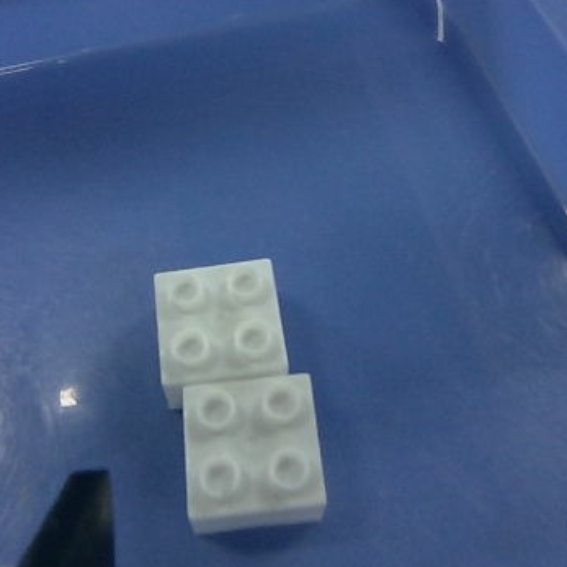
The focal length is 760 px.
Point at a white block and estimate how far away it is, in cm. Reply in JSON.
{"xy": [250, 432], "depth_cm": 17.9}
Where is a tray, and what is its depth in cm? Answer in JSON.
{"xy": [360, 90], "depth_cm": 26.3}
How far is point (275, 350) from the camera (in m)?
0.190
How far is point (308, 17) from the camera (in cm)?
28.3
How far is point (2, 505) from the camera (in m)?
0.187
